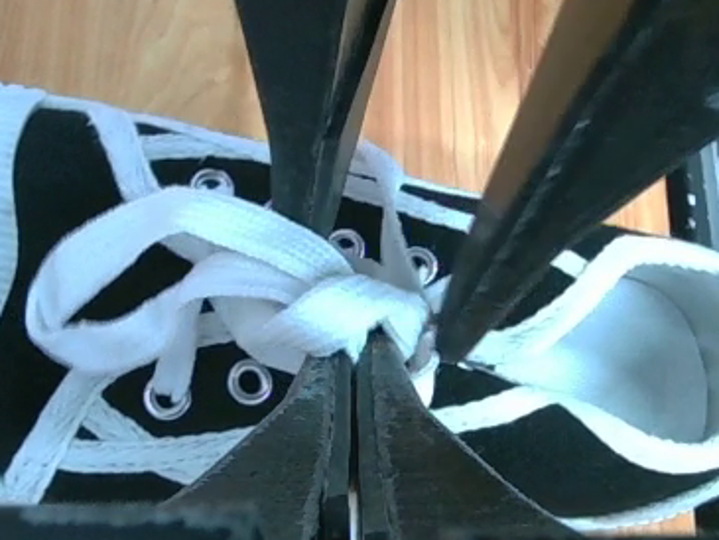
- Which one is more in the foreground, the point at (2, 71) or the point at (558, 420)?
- The point at (558, 420).
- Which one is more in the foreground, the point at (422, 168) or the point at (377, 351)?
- The point at (377, 351).
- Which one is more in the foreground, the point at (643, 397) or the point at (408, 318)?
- The point at (408, 318).
